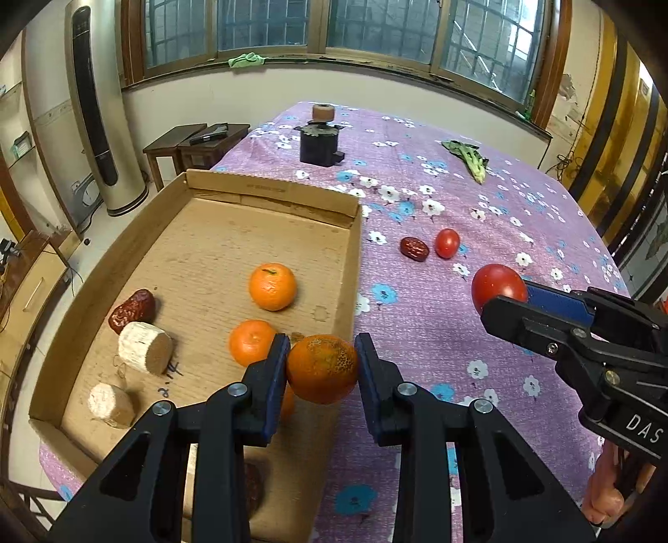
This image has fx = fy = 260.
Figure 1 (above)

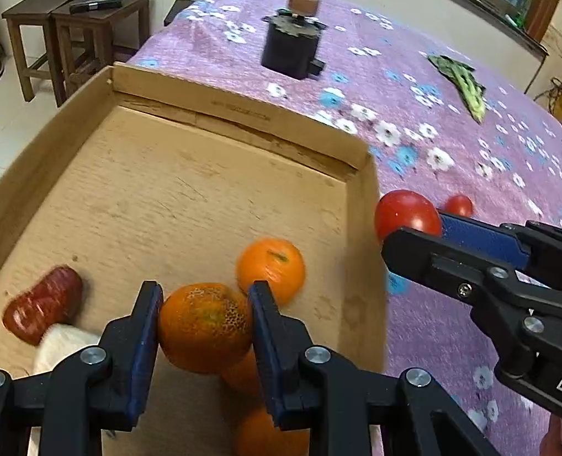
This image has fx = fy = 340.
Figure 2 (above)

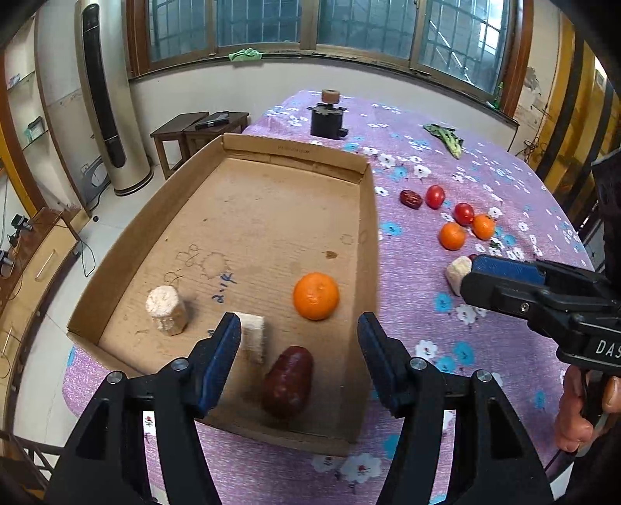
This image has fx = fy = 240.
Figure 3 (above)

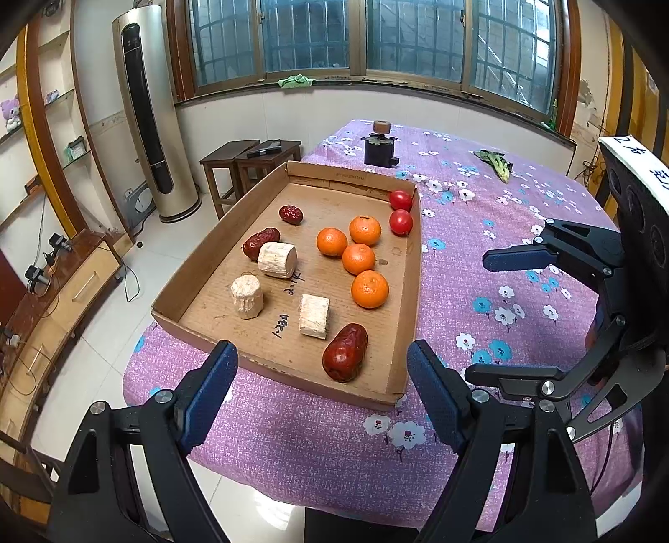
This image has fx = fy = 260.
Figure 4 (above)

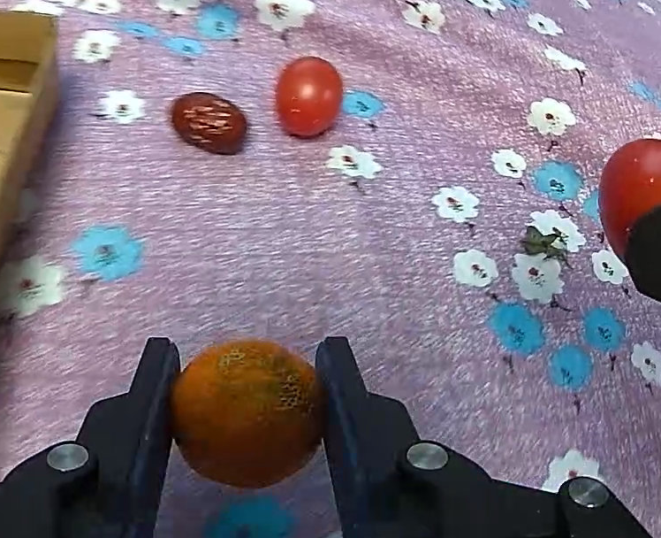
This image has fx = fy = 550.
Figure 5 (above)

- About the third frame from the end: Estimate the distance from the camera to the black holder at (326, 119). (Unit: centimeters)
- 36.8 centimeters
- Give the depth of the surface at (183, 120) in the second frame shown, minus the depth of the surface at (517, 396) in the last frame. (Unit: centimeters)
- 6.2 centimeters
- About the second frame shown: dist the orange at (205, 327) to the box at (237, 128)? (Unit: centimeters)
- 17.7 centimeters
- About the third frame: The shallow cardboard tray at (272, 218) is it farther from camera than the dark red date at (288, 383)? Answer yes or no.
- yes
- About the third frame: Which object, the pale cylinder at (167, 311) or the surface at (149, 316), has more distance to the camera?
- the surface at (149, 316)
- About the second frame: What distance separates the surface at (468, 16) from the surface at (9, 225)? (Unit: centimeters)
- 156.4 centimeters
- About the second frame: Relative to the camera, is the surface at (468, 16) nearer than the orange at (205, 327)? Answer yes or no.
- no
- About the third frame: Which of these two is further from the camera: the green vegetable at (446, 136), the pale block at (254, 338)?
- the green vegetable
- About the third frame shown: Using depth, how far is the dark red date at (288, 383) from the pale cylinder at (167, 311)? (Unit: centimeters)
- 8.7 centimeters
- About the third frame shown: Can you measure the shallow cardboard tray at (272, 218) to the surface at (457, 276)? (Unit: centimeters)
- 19.3 centimeters
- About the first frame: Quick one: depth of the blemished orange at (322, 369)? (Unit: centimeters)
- 9.8 centimeters
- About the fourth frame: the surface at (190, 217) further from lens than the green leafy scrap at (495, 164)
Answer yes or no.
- yes
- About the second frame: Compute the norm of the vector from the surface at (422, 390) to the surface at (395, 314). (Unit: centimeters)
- 15.0 centimeters
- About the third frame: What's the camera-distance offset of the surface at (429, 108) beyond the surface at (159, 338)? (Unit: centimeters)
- 90.6 centimeters
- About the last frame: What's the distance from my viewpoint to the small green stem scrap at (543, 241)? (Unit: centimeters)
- 21.4 centimeters
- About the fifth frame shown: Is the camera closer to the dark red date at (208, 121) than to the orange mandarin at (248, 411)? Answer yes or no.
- no
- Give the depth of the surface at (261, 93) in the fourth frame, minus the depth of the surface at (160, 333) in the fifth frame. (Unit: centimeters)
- 114.6 centimeters
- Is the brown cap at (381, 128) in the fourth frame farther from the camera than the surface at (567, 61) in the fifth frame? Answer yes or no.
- yes
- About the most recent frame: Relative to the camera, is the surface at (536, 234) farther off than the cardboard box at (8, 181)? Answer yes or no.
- yes
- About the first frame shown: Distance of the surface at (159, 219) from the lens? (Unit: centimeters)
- 22.6 centimeters
